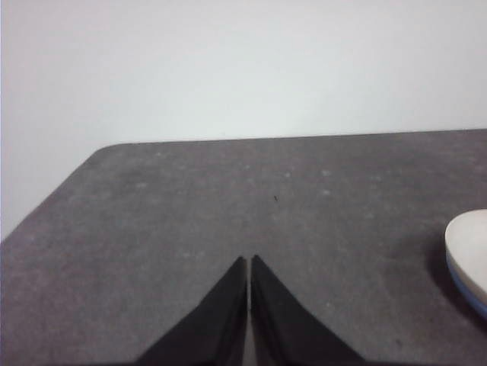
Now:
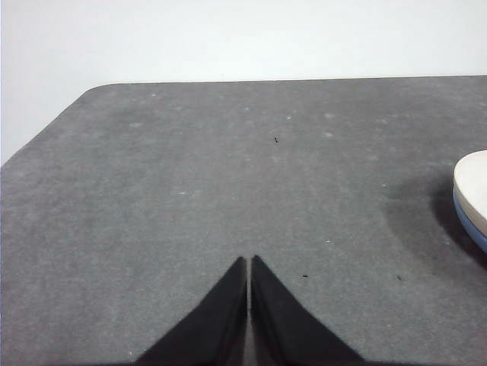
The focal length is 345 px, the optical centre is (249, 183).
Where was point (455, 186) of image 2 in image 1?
[446, 247]
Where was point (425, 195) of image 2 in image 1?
[421, 254]
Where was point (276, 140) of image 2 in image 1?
[276, 199]
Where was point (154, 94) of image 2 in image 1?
[159, 154]
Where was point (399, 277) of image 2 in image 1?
[398, 341]
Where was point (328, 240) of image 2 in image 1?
[328, 303]
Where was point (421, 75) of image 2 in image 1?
[412, 131]
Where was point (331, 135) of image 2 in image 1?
[328, 192]
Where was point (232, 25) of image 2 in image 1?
[233, 90]
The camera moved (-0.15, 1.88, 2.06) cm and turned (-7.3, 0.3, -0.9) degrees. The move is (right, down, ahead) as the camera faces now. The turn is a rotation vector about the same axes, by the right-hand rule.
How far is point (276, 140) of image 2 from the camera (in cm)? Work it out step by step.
Same point in image 1: (276, 199)
Lens distortion: small
With the camera's turn undone = (276, 199) rotated by (7.3, -0.3, 0.9) degrees = (274, 155)
Disparity in y = 155 - 140 = 15 px
Pixels from centre = 155 - 183 = -28 px
Depth = (focal length · move down - pixels from centre · move ahead) / disparity = (345 · 1.88 - (-28) · 2.06) / 15 = (648.6 - (-57.68)) / 15 = 706.28 / 15 = 47.1 cm
